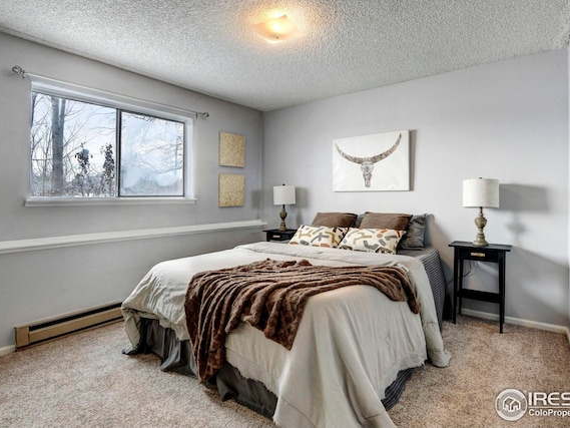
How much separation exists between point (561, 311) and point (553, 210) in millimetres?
852

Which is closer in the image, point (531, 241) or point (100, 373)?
point (100, 373)

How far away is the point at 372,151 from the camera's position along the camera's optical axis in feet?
12.7

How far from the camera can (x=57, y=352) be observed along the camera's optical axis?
263 cm

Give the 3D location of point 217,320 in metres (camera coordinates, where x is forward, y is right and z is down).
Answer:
(1.88, -0.36, 0.58)

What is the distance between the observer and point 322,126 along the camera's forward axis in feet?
14.3

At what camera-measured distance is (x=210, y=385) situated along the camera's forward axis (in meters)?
2.05

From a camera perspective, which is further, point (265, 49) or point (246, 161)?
point (246, 161)

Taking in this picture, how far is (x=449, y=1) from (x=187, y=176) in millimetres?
3085

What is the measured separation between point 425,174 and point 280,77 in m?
1.83

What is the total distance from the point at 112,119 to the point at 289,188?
2.09 meters

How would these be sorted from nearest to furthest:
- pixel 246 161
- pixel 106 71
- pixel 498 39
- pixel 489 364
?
1. pixel 489 364
2. pixel 498 39
3. pixel 106 71
4. pixel 246 161

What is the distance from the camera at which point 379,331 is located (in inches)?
71.8

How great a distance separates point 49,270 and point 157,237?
3.23 ft

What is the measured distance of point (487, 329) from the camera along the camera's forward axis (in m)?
2.90

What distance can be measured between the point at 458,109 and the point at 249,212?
2864mm

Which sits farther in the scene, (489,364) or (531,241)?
(531,241)

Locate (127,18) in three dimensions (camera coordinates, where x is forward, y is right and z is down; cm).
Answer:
(246, -111, -138)

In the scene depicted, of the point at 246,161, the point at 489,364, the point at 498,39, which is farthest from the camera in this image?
the point at 246,161

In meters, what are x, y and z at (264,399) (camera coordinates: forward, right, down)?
(1.77, -0.10, 0.95)

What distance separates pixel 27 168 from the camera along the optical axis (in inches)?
111

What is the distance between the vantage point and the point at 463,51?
2895mm

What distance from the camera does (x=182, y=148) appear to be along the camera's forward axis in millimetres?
4095
